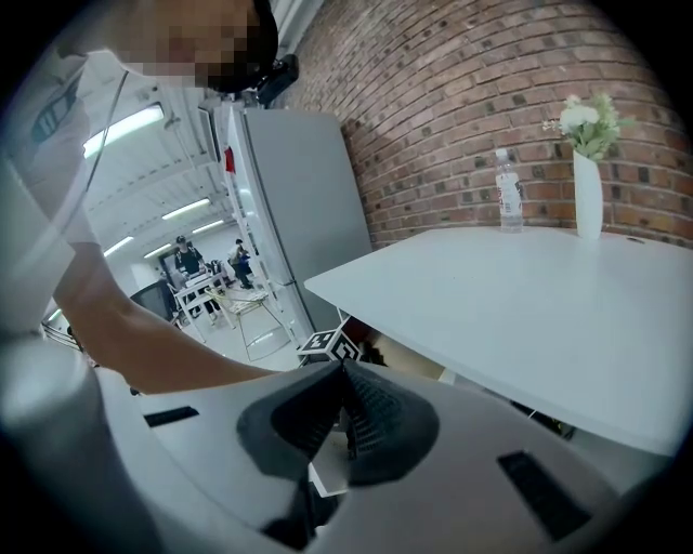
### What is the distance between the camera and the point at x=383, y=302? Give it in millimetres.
Its depth is about 234 mm.

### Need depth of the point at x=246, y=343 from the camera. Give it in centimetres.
152.3 cm.

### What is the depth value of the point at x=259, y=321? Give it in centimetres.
That's 189.3 cm.

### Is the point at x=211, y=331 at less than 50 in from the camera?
no

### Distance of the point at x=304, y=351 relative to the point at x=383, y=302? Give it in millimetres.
That's roughly 148 mm.

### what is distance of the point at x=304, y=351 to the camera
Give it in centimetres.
Depth: 24.9 cm.

